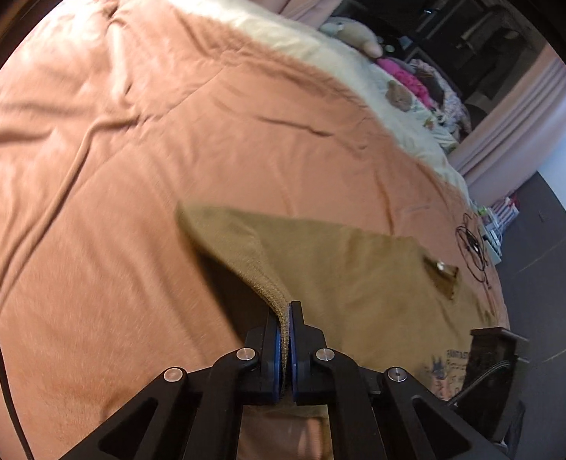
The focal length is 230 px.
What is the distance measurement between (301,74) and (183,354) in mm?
594

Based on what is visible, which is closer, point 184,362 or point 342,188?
point 184,362

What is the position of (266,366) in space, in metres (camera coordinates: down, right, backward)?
(0.047, -0.006, -0.070)

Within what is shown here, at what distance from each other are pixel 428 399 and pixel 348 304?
0.614 feet

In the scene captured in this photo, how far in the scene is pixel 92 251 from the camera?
13.9 centimetres

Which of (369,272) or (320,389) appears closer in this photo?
(320,389)

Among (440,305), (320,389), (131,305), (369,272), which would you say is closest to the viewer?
(320,389)

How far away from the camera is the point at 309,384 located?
6.3cm

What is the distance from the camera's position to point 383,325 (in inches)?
9.27

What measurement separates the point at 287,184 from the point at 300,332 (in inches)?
9.16

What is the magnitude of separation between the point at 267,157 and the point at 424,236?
351 millimetres

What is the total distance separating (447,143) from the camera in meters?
1.181

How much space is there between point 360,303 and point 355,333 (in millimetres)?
37

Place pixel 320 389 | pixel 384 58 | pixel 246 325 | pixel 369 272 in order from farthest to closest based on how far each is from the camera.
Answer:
pixel 384 58, pixel 369 272, pixel 246 325, pixel 320 389

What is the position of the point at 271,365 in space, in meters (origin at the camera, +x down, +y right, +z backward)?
(0.047, -0.004, -0.071)

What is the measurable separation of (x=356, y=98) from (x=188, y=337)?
0.652 m

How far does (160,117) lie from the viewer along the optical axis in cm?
26.2

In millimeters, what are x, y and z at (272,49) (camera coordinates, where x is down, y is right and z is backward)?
(-457, -25, -459)

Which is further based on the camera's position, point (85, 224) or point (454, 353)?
point (454, 353)

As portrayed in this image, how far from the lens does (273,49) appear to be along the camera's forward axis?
0.459 meters

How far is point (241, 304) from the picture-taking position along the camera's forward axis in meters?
0.179

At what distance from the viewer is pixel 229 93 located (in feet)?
1.242

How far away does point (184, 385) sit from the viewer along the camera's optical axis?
0.055 metres
